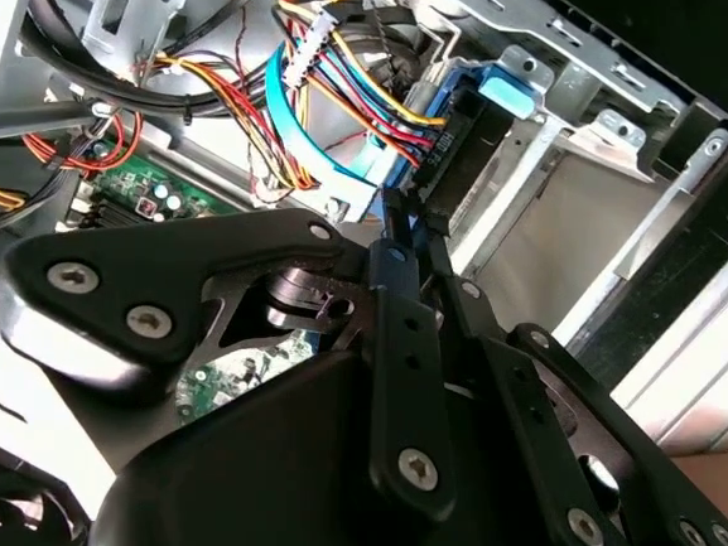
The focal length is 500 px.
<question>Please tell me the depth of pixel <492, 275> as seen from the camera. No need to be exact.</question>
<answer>It's 31 centimetres away.</answer>
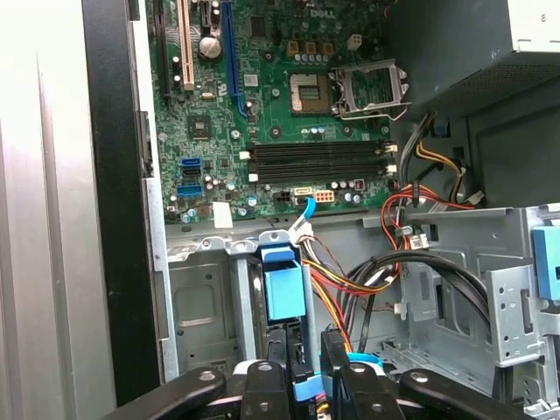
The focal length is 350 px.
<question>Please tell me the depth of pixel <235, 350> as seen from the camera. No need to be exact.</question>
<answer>It's 33 centimetres away.</answer>
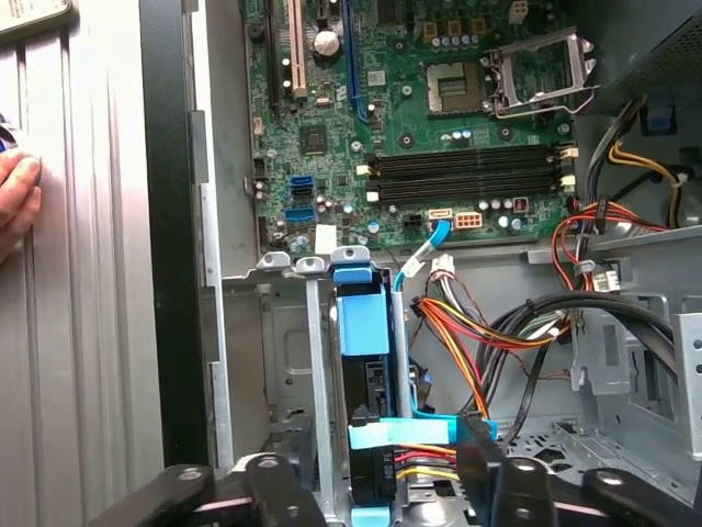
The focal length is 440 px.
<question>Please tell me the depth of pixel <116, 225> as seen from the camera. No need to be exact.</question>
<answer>It's 36 centimetres away.</answer>
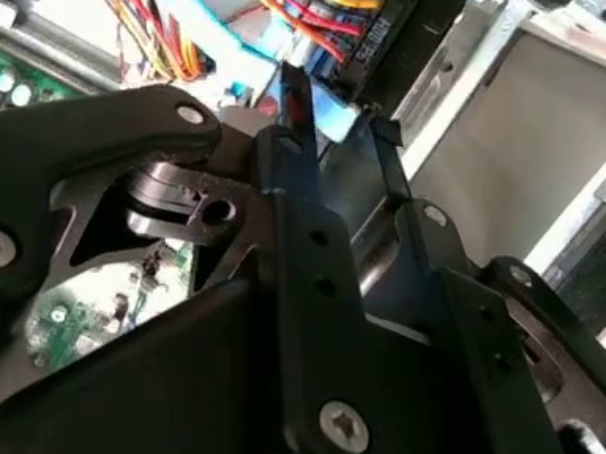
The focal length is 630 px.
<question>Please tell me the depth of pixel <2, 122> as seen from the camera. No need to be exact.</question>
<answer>It's 8 centimetres away.</answer>
